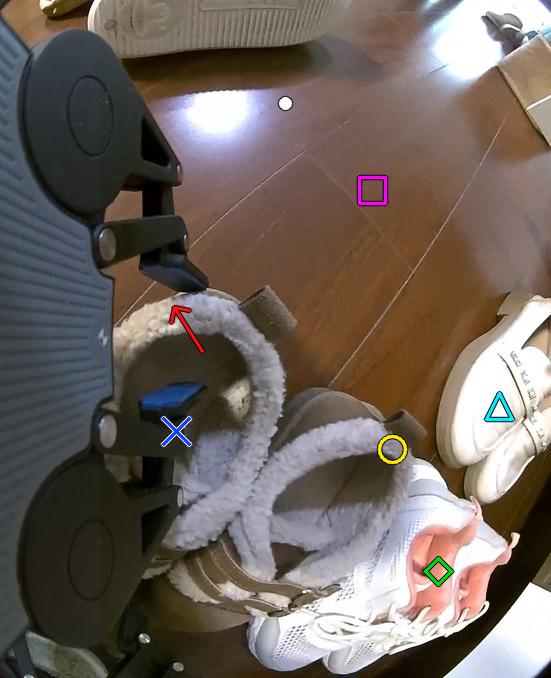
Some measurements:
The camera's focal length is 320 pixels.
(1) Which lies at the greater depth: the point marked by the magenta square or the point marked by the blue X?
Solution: the point marked by the magenta square
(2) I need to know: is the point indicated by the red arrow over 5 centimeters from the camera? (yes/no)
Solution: yes
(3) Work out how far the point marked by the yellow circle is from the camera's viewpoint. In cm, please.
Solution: 15.0 centimeters
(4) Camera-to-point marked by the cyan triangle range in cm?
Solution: 22.7 centimeters
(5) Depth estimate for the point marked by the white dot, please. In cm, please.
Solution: 21.3 centimeters
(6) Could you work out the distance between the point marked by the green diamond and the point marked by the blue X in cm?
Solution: 22.2 centimeters
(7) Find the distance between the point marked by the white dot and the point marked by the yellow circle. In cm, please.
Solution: 27.0 centimeters
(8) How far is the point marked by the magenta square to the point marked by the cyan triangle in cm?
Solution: 21.8 centimeters
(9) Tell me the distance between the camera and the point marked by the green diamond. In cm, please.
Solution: 16.9 centimeters
